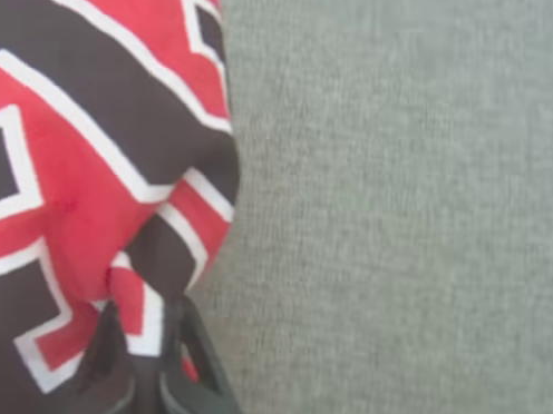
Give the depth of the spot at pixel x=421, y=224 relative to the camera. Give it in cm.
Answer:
It's 16.6 centimeters away.
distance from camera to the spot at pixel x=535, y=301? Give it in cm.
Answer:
Approximately 16.4 centimeters.
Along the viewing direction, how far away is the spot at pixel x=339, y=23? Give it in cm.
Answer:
Its depth is about 18.7 centimeters.
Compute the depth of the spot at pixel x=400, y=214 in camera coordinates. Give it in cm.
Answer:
Estimated at 16.6 centimeters.
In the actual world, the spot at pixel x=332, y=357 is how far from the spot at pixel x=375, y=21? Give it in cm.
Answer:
Roughly 10.6 centimeters.
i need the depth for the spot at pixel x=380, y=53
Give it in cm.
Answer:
Roughly 18.5 centimeters from the viewpoint.
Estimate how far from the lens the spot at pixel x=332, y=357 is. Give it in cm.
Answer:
About 14.9 centimeters.
